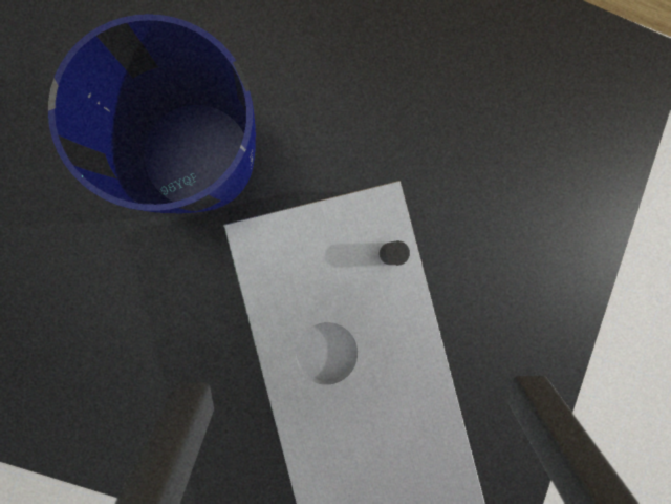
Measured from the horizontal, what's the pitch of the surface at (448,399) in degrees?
0

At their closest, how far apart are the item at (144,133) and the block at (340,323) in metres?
0.010

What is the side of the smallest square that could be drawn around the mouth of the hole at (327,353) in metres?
0.030

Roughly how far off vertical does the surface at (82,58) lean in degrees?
3

